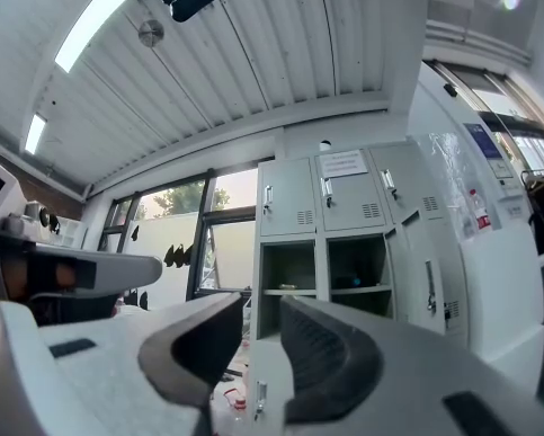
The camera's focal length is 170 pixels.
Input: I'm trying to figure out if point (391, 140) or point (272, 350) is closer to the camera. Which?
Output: Point (272, 350).
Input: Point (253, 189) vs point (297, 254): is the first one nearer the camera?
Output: Nope.
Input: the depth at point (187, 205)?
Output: 2.09 metres.
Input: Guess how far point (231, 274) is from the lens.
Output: 1.65 metres.
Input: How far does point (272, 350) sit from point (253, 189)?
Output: 1.58 metres.
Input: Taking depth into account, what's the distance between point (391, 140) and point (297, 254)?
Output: 1.28 metres.
